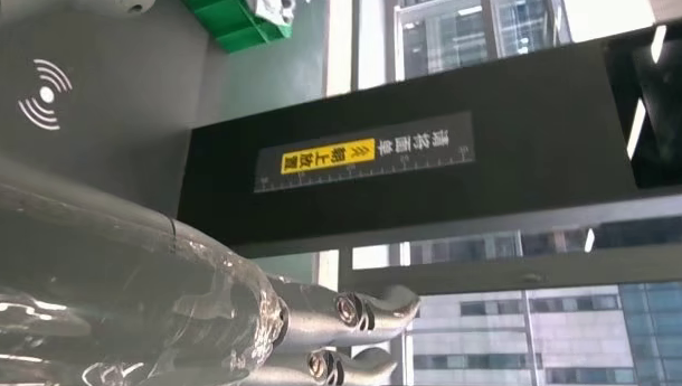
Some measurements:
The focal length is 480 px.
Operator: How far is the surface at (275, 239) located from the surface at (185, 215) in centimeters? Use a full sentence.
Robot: In the real scene, the surface at (275, 239) and the surface at (185, 215) are separated by 11.5 centimetres, point to point.
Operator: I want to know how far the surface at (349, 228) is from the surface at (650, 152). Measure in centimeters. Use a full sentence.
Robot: The vector from the surface at (349, 228) to the surface at (650, 152) has a length of 23.1 centimetres.
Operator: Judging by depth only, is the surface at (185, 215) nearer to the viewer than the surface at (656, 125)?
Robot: no
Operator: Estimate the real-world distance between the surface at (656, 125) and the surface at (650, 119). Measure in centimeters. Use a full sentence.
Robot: Between the surface at (656, 125) and the surface at (650, 119), the distance is 0.7 centimetres.
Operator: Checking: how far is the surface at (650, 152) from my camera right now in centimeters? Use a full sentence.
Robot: Measured from the camera, the surface at (650, 152) is 36.3 centimetres away.
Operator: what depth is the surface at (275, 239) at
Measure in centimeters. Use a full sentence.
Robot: From the viewpoint of this photo, the surface at (275, 239) is 43.8 centimetres away.
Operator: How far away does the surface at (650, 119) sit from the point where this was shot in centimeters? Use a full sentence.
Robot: Looking through the camera, the surface at (650, 119) is about 37.5 centimetres away.
